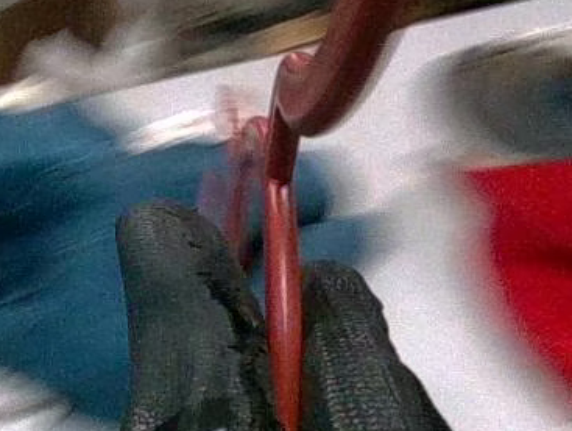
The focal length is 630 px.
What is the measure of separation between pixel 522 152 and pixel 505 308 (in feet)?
0.489

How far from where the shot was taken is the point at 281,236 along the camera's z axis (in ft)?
0.265

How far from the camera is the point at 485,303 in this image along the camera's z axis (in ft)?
1.091

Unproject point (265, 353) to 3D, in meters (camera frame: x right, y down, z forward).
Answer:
(-0.002, 0.015, 0.069)

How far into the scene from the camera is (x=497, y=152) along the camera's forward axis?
0.436 meters

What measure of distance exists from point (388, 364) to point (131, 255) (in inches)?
1.40

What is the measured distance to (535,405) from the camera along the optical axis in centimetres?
26.9

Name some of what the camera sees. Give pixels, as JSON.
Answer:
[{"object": "hanger", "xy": [281, 263]}]

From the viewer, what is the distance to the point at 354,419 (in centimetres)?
6.2

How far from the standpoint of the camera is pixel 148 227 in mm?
82

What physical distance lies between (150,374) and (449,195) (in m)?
0.390

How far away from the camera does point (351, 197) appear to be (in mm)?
452

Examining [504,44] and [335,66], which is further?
[504,44]

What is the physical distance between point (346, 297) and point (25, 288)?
29.1cm

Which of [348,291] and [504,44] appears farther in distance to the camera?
[504,44]

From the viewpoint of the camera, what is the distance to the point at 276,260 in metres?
0.078

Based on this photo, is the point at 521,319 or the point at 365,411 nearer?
the point at 365,411

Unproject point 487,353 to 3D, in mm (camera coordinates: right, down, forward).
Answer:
(91, 63, 299)
